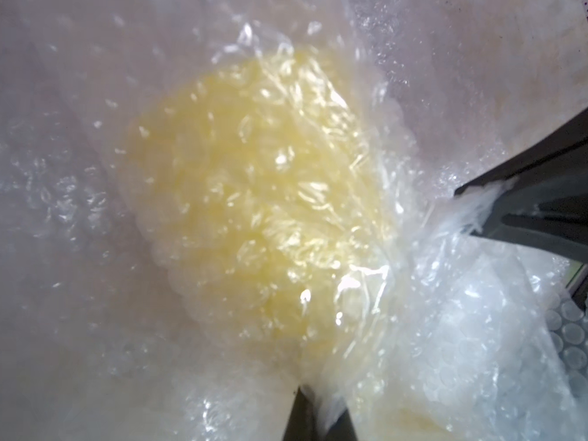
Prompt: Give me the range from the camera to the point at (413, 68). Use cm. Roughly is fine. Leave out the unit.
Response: 24

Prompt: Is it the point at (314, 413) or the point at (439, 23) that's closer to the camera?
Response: point at (314, 413)

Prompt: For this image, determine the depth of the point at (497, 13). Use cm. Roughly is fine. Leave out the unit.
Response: 30

